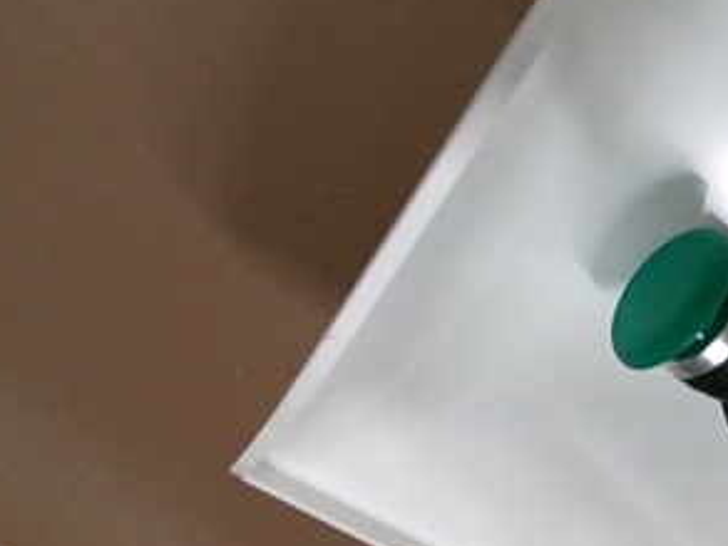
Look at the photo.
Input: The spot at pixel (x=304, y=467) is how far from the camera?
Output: ~28.3 centimetres
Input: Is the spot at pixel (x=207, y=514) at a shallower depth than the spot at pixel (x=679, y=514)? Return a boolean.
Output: false
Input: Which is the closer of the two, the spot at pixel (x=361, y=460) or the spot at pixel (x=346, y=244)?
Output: the spot at pixel (x=361, y=460)
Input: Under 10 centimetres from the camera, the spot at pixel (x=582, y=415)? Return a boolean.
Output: false
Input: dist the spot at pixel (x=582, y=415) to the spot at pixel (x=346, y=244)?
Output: ~10.7 centimetres
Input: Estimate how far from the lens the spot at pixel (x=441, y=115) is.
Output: ~30.5 centimetres
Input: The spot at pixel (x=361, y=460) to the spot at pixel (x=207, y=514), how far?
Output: ~12.8 centimetres
